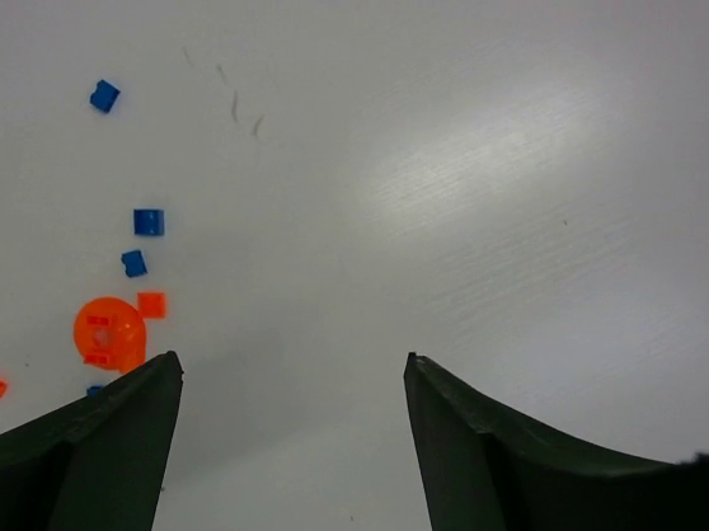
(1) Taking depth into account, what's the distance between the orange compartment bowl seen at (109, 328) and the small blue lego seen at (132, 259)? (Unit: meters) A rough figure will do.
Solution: About 0.05 m apart.
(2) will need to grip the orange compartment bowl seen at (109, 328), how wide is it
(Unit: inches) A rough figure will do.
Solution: Close to 2 in.
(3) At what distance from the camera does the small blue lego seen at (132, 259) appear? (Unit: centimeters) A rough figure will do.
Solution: About 30 cm.
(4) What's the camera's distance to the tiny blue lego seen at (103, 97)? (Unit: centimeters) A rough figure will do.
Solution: 29 cm or so.
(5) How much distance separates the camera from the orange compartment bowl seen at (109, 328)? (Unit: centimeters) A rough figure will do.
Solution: That's 31 cm.
